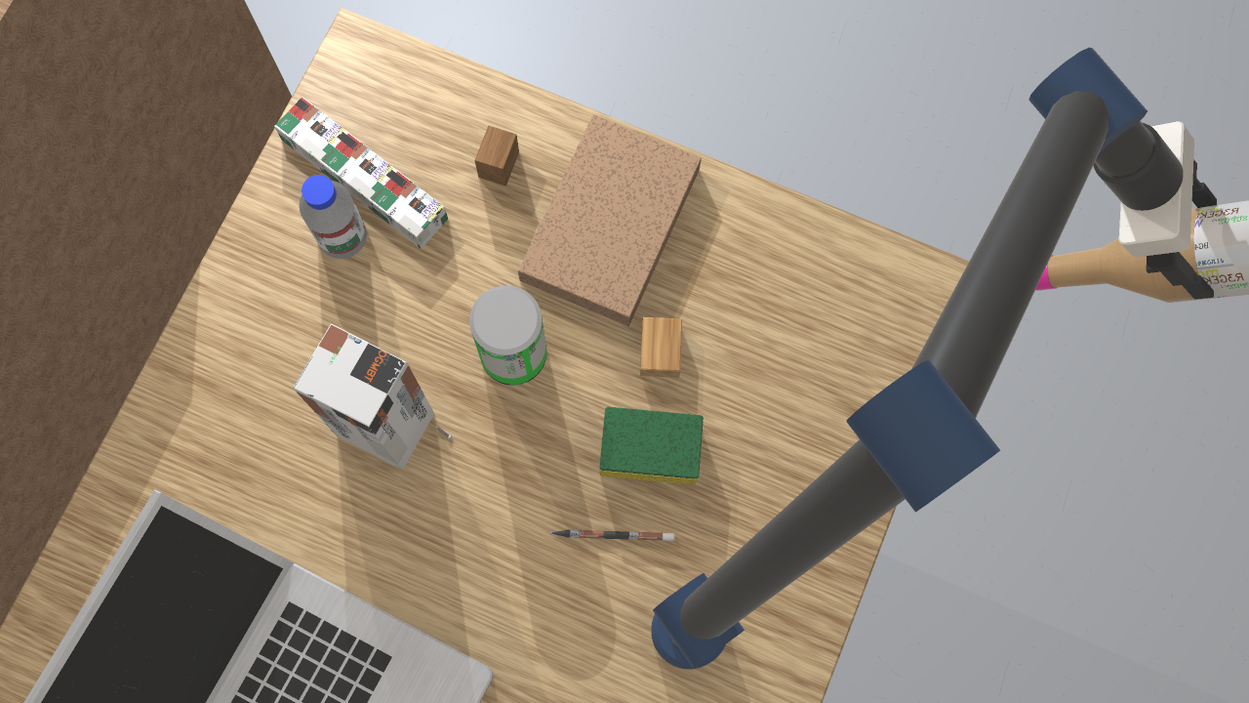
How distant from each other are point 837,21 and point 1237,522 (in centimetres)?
106.3

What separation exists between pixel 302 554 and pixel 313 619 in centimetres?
6.6

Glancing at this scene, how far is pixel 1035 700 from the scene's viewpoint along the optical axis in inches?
80.39

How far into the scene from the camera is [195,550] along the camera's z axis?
114.7cm

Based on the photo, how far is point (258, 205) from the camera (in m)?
1.37

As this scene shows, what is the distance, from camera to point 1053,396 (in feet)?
7.12

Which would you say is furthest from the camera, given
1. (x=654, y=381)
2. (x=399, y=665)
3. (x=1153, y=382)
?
(x=1153, y=382)

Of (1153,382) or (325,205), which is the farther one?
(1153,382)

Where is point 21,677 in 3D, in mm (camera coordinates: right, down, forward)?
(-560, 302, 1243)

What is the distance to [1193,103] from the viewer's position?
2.31m

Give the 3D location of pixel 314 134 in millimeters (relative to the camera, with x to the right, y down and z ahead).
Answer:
(-314, -220, 1356)

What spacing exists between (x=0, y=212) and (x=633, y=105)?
123.5cm

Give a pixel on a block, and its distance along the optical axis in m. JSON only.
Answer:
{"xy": [661, 347], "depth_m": 1.311}

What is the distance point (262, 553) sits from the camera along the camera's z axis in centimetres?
122.3

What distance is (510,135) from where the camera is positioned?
1.35m

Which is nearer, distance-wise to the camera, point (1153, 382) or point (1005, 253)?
point (1005, 253)

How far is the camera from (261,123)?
1736 mm

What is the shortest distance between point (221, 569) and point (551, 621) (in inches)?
12.01
